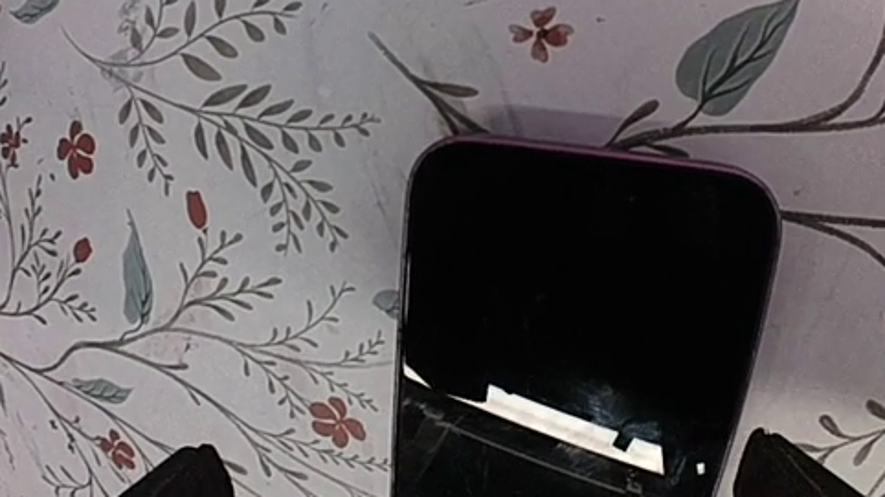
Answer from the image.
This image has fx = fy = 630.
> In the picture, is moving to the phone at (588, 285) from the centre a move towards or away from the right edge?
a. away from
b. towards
b.
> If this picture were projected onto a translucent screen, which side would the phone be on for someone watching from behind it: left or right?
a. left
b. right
a.
